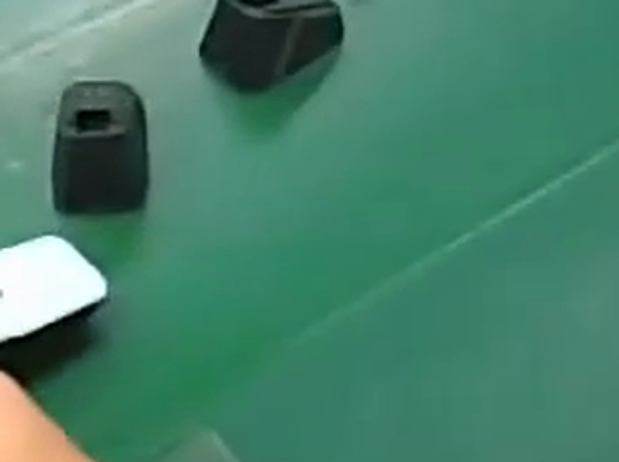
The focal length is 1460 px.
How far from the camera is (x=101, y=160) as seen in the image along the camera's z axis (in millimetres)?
660

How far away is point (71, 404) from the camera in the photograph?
0.63 m

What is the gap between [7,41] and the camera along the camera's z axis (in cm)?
74.2

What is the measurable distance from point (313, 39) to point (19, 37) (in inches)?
5.87

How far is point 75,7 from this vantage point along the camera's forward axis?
2.484 ft

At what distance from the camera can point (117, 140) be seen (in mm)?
659

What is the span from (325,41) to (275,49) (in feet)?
0.11

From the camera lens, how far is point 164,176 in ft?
2.30

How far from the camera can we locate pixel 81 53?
72.9 cm

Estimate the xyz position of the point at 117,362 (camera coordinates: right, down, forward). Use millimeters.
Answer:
(-86, 59, 647)

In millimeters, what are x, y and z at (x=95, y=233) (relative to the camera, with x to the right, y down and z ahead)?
(-98, 1, 666)

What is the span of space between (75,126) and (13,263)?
0.08 m

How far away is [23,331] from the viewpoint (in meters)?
0.58

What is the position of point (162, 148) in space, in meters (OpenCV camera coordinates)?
(-0.071, -0.040, 0.705)

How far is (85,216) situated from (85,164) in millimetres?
24

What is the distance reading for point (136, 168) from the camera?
67.9 centimetres
